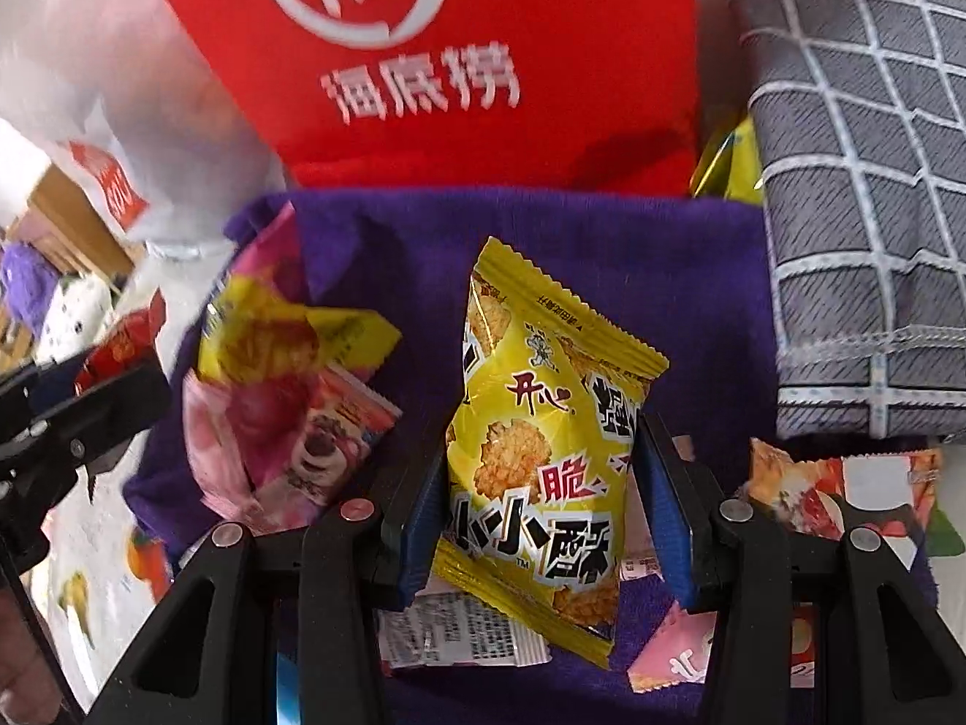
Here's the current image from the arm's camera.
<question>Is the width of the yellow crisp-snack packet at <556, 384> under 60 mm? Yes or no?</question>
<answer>Yes</answer>
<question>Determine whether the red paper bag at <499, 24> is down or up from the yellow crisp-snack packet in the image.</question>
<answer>Up</answer>
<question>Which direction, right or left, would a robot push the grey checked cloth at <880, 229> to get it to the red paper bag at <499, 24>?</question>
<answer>Left</answer>
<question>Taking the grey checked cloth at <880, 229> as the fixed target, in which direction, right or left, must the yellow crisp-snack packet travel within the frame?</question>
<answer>Right</answer>
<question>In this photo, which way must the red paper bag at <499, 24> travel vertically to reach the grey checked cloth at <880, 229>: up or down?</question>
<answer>Down</answer>
